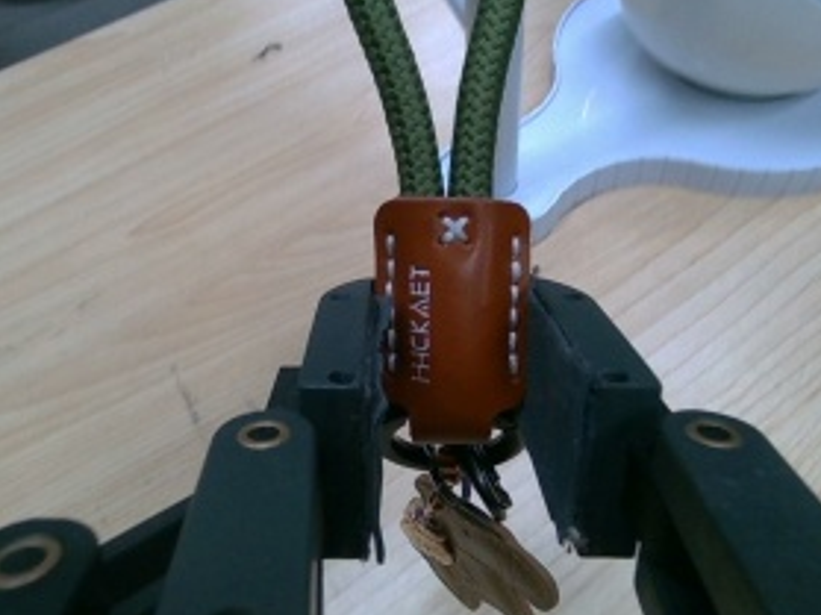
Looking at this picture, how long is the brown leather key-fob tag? Somewhere around 3.5 cm.
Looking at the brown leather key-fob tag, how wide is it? 1.9 cm wide.
